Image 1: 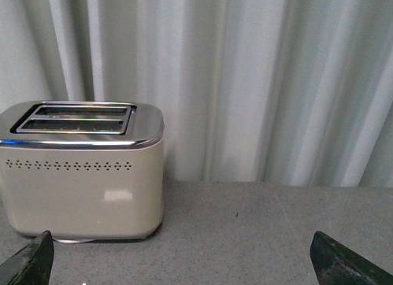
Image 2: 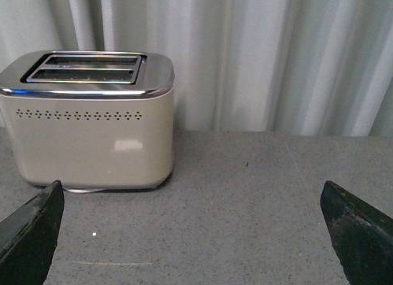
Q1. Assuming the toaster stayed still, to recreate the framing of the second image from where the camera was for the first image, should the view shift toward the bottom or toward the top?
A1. toward the bottom

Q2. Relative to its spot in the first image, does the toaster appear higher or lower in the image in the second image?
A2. higher

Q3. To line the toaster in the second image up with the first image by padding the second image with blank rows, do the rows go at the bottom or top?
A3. top

